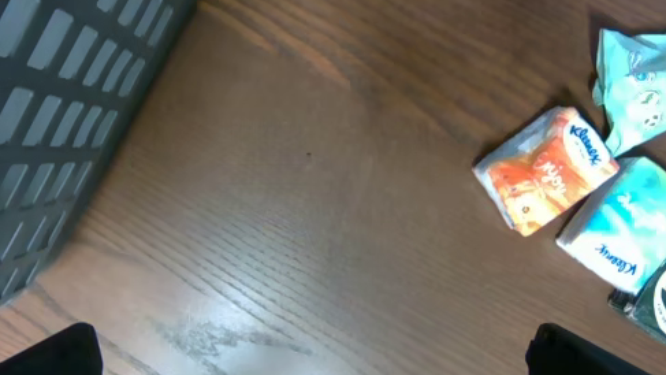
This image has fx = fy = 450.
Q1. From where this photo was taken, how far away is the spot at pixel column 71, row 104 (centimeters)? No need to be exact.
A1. Around 22 cm

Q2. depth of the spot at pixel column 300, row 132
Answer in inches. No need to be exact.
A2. Around 12 in

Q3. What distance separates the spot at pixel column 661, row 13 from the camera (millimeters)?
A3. Around 312 mm

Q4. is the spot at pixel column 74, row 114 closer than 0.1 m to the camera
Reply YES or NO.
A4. NO

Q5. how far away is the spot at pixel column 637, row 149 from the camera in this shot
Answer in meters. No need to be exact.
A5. Around 0.31 m

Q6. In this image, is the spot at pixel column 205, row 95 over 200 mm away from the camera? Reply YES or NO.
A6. YES

